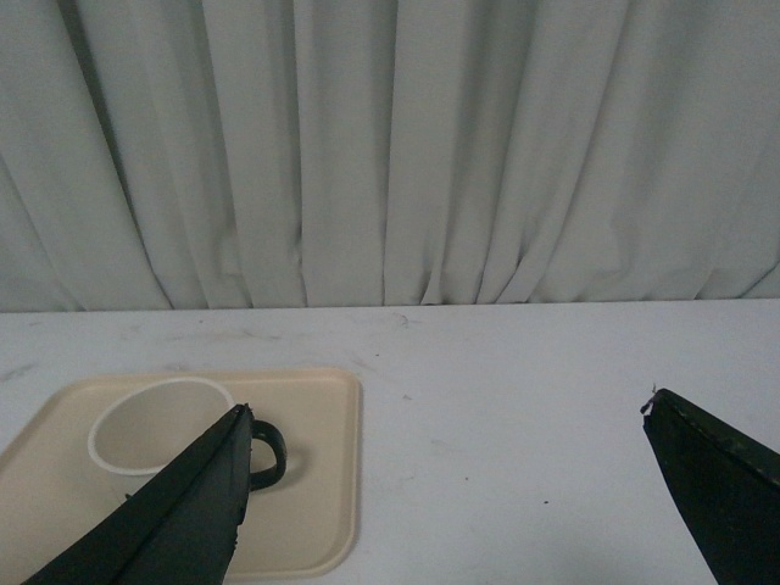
- Up/down to aim the fingers at the mug at pixel x=152, y=422 (camera frame): Down.
- sideways and up-down gripper shift to the plate at pixel x=323, y=463: 67 mm left, then 264 mm down.
- L/R of the mug at pixel x=152, y=422 w.r.t. gripper: Left.
- forward fingertip travel left to the mug at pixel x=152, y=422: 205 mm.
